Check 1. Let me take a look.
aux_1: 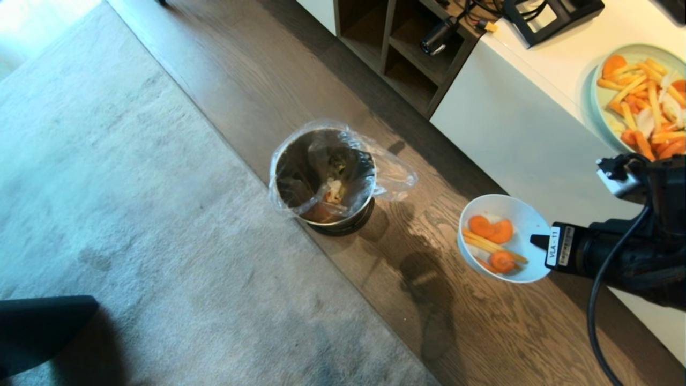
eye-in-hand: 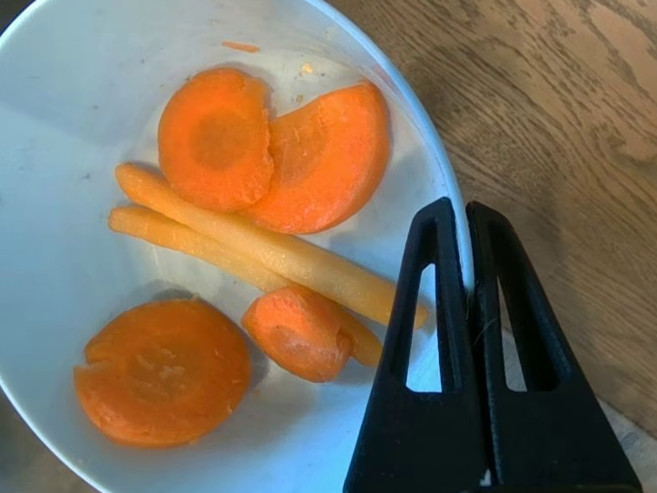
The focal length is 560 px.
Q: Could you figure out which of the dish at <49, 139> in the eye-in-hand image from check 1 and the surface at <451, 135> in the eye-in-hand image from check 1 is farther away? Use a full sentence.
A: When the dish at <49, 139> in the eye-in-hand image from check 1 and the surface at <451, 135> in the eye-in-hand image from check 1 are compared by camera distance, the farther is the surface at <451, 135> in the eye-in-hand image from check 1.
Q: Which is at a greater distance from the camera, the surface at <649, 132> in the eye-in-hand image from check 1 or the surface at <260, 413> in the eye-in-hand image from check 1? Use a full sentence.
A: From the camera's viewpoint, the farther of the surface at <649, 132> in the eye-in-hand image from check 1 and the surface at <260, 413> in the eye-in-hand image from check 1 is the surface at <649, 132> in the eye-in-hand image from check 1.
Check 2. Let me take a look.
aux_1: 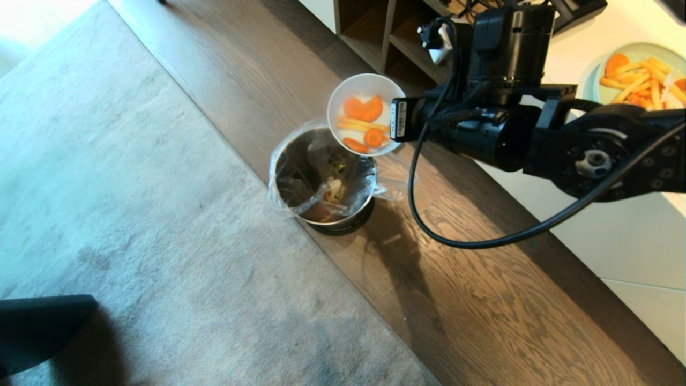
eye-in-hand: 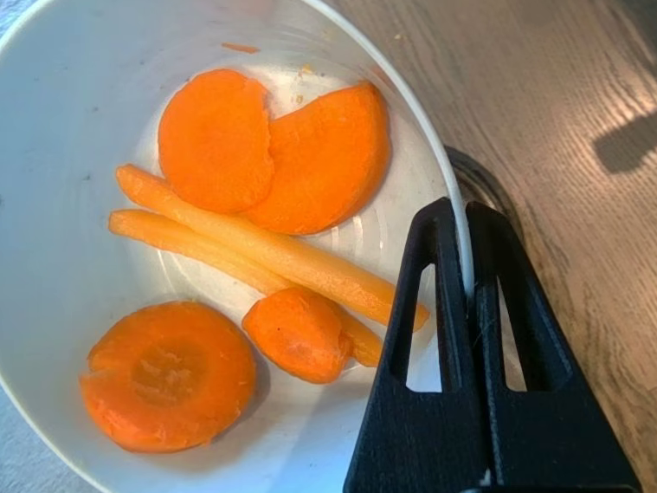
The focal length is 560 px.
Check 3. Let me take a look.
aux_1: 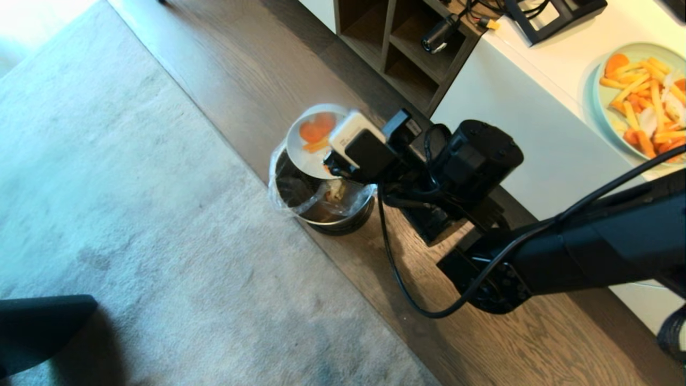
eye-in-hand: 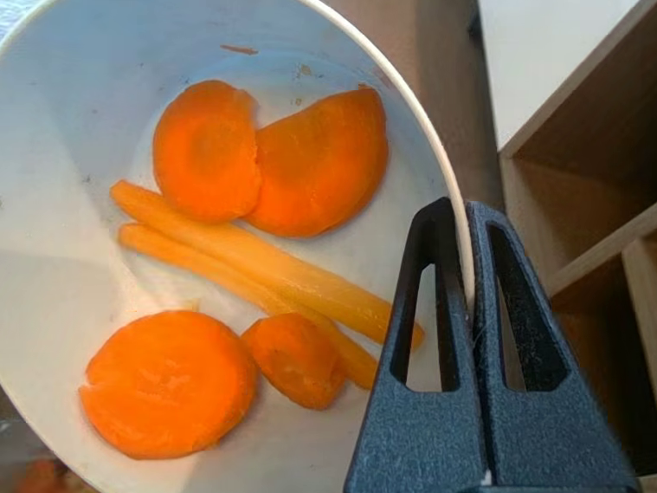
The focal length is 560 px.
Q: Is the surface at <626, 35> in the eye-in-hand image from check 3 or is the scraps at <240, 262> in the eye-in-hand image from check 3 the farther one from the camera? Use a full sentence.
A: For the surface at <626, 35> in the eye-in-hand image from check 3 versus the scraps at <240, 262> in the eye-in-hand image from check 3, the deeper object is the surface at <626, 35> in the eye-in-hand image from check 3.
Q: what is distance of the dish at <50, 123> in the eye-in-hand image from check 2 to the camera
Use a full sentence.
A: The camera is separated from the dish at <50, 123> in the eye-in-hand image from check 2 by 14.6 centimetres.
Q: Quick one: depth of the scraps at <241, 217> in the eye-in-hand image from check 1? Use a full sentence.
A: Seen from the camera, the scraps at <241, 217> in the eye-in-hand image from check 1 lies at a depth of 15.3 centimetres.
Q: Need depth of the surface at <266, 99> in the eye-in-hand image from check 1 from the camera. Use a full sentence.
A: The surface at <266, 99> in the eye-in-hand image from check 1 lies at roughly 14.6 centimetres from the camera.
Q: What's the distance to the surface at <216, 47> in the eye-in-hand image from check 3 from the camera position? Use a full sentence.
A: The surface at <216, 47> in the eye-in-hand image from check 3 has a depth from the camera of 14.4 centimetres.
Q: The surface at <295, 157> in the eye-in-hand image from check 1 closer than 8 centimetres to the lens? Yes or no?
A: no
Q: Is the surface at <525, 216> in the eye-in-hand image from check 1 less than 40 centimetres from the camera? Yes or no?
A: no
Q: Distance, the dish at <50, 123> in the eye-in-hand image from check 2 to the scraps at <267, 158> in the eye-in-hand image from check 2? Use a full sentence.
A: A straight line from the dish at <50, 123> in the eye-in-hand image from check 2 to the scraps at <267, 158> in the eye-in-hand image from check 2 would be 5.2 centimetres long.
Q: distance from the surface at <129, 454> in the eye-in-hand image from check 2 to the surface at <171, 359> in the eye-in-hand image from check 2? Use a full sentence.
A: The direct distance between the surface at <129, 454> in the eye-in-hand image from check 2 and the surface at <171, 359> in the eye-in-hand image from check 2 works out to 2.4 centimetres.
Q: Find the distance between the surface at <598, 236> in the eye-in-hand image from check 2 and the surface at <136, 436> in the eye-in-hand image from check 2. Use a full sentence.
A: The actual distance between the surface at <598, 236> in the eye-in-hand image from check 2 and the surface at <136, 436> in the eye-in-hand image from check 2 is close to 44.5 centimetres.
